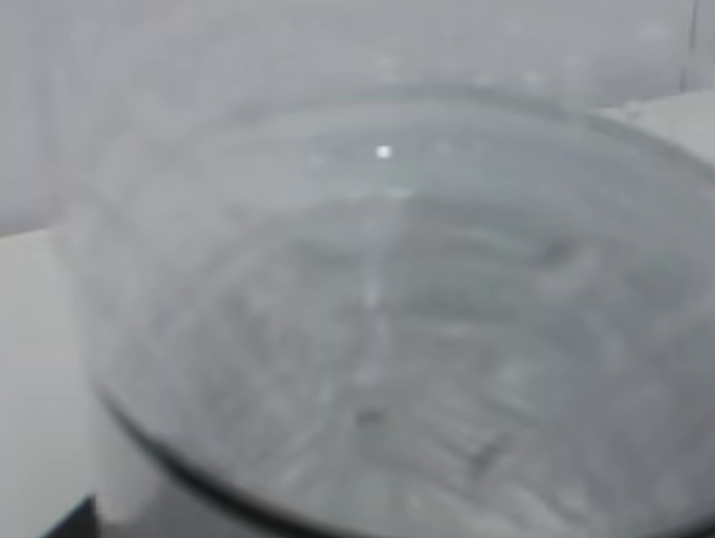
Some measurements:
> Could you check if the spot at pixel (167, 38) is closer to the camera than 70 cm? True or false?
true
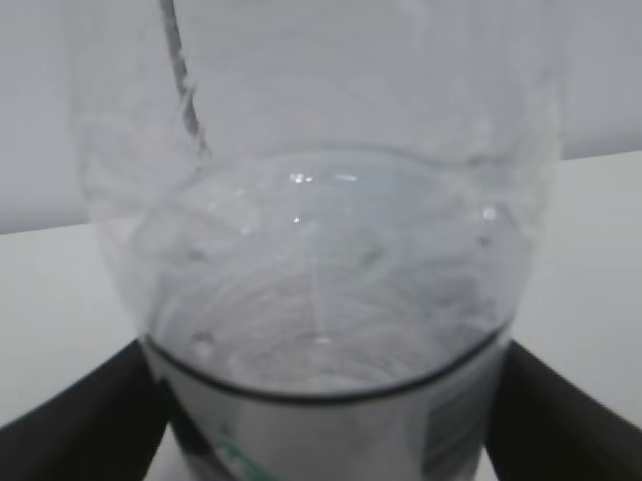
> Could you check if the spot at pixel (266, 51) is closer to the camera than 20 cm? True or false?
false
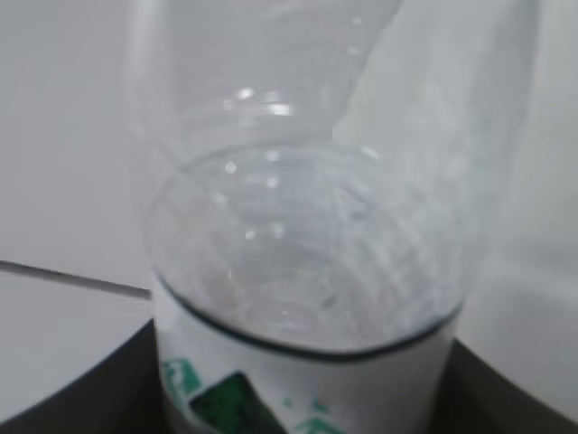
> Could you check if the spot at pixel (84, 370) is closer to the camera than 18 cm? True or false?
false
